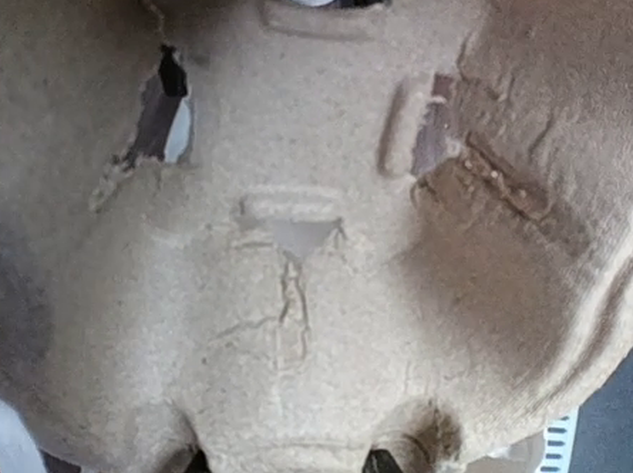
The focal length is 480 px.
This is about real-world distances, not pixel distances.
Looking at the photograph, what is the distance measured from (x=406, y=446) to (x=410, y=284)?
29 mm

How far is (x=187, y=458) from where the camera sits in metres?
0.076

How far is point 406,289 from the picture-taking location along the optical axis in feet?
0.273

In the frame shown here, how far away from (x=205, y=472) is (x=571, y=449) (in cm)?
37.2

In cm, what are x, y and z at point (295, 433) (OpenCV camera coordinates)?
(-0.3, 3.3, 7.5)

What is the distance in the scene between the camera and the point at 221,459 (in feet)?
0.241

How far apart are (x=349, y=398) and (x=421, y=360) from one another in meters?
0.014

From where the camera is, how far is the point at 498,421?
0.076m

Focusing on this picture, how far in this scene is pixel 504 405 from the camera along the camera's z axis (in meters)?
0.075

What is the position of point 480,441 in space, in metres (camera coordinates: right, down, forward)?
(0.029, 0.036, 0.077)

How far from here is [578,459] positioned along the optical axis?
1.092ft

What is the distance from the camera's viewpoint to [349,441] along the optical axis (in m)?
0.077

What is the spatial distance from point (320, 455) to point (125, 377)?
0.036 meters

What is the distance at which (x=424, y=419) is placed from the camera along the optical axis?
0.080m

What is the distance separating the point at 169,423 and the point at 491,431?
56 millimetres

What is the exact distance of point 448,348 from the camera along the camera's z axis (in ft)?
0.265

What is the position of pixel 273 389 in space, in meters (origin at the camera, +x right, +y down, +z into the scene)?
(-0.007, 0.025, 0.076)
